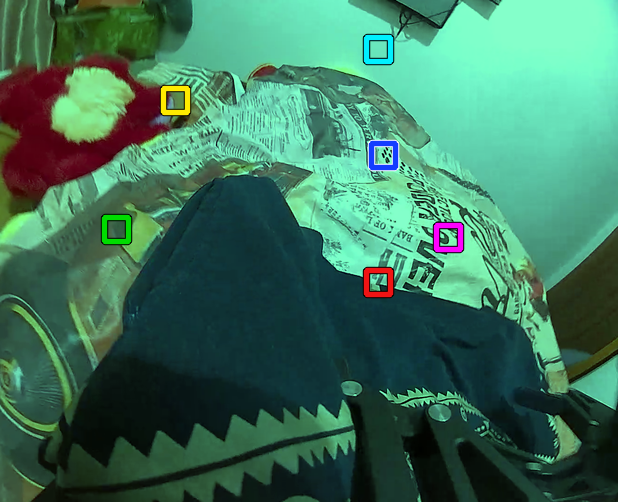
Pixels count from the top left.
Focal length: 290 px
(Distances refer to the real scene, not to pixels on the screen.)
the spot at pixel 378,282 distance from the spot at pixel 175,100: 575 mm.
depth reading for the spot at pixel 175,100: 536 mm.
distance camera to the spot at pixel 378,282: 323 mm.
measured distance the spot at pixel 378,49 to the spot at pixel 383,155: 952 mm.
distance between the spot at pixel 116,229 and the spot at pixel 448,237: 372 mm.
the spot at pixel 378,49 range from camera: 1076 mm.
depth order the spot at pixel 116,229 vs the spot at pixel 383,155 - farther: The spot at pixel 383,155.
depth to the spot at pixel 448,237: 355 mm.
